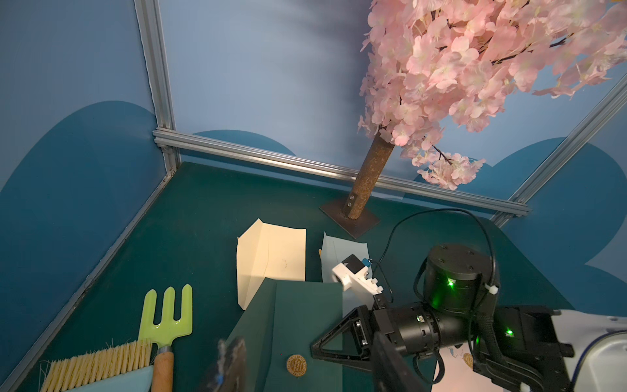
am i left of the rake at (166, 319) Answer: no
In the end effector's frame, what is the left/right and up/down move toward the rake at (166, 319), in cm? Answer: It's 22.3 centimetres left and 20.5 centimetres down in the gripper's frame.
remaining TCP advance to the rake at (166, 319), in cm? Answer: About 17.4 centimetres, forward only.
